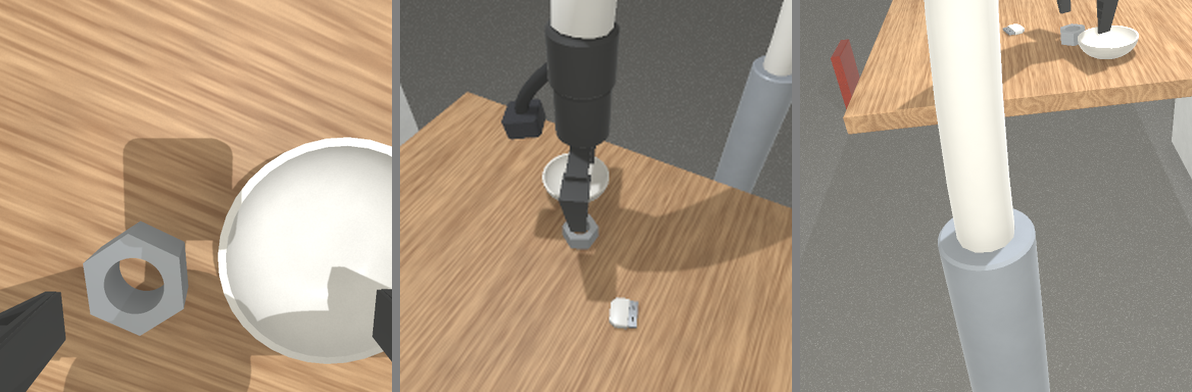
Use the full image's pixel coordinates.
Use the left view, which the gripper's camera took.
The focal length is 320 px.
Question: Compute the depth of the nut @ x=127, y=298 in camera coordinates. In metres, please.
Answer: Looks like 0.142 metres.

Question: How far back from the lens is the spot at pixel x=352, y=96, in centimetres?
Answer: The depth is 13.0 centimetres.

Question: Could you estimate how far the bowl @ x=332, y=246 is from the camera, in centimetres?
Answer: Its depth is about 13.8 centimetres.

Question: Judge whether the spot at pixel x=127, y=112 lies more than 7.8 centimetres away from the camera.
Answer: Yes.

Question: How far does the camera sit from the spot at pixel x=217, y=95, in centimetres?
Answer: Close to 13.4 centimetres.

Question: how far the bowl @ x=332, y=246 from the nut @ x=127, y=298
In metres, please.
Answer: It's about 0.095 metres.

